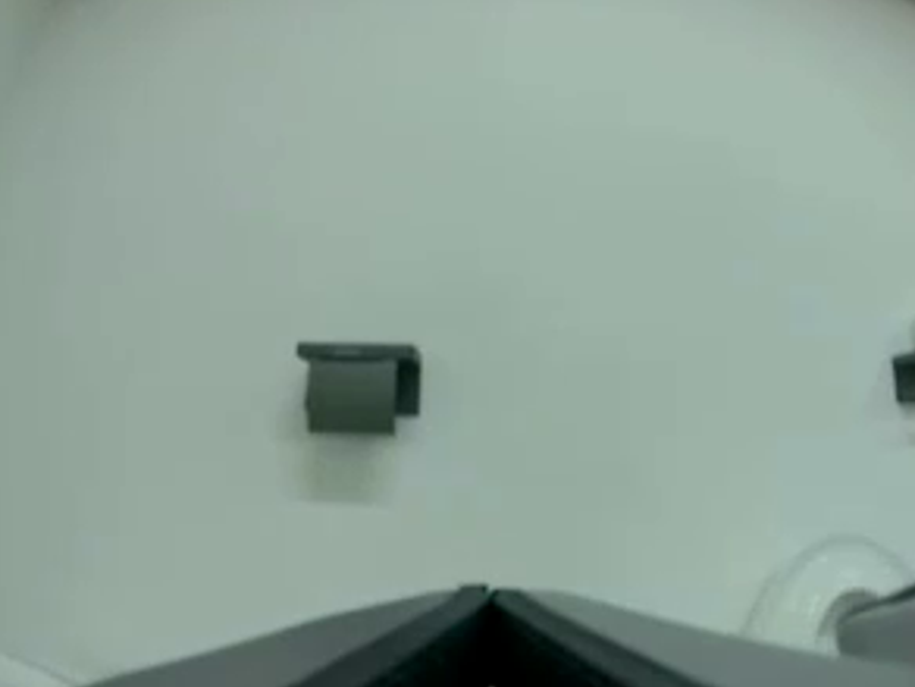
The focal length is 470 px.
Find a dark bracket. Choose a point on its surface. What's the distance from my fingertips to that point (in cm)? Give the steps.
Where the fingertips would meet: pixel (513, 595), depth ≈ 11.0 cm
Dark bracket: pixel (358, 384), depth ≈ 65.6 cm
Ahead = object depth - fingertip depth = 65.6 - 11.0 = 54.6 cm
Right of the fingertips ≈ -18.2 cm
Down from the fingertips ≈ -4.4 cm
Straight-line distance = sqrt(ahead^2 + right^2 + down^2) = sqrt(54.6^2 + (-18.2)^2 + (-4.4)^2) = 57.7 cm
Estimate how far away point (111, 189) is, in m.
0.783
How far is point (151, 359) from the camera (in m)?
0.738
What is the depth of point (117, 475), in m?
0.702
